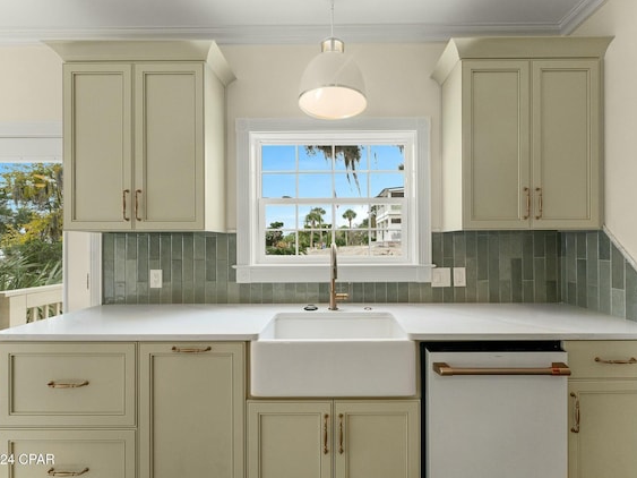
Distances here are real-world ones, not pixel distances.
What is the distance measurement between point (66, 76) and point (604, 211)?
2.78m

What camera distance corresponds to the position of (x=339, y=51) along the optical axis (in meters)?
1.82

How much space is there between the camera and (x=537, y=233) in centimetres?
244

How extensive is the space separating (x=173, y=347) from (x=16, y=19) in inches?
82.1

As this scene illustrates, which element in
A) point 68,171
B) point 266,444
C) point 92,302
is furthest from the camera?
point 92,302

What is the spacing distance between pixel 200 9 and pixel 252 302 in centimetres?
164

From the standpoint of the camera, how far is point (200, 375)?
5.75 ft

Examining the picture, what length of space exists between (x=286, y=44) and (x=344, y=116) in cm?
81

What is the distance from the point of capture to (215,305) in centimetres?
248

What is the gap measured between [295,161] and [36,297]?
1.80m

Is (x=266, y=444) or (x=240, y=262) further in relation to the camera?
(x=240, y=262)

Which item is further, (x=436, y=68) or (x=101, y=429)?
(x=436, y=68)

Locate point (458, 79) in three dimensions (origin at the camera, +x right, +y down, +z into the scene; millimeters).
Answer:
(718, -812, 2103)

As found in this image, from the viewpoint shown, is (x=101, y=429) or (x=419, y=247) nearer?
(x=101, y=429)

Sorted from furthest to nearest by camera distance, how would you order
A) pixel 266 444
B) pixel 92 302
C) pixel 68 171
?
pixel 92 302, pixel 68 171, pixel 266 444

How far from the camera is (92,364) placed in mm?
1769

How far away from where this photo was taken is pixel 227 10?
7.43 ft

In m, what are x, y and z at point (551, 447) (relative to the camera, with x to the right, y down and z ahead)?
(0.93, 0.83, 1.62)

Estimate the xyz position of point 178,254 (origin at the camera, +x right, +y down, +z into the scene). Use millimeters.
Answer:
(-833, 91, 2520)

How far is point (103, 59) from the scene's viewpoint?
7.02ft

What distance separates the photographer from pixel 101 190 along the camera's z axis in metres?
2.16

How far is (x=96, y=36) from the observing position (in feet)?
8.23

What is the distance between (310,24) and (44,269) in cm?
217
